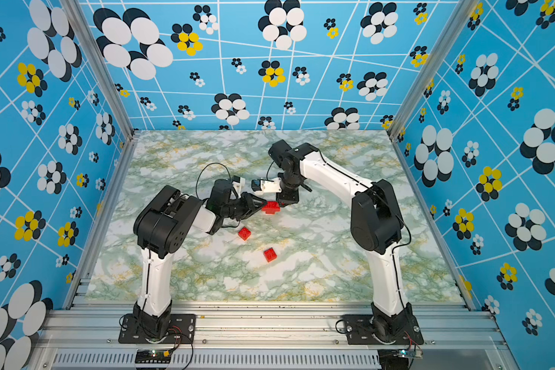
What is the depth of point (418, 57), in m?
0.986
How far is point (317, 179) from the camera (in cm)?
66.7
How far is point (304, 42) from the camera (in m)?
0.954
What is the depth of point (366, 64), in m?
1.009
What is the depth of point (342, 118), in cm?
122.2
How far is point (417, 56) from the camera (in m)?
0.984
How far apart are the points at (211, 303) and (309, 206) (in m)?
0.455
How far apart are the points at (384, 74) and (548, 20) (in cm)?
44.6
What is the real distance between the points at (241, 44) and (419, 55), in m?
0.632
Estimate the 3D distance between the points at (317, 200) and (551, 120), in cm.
62.4
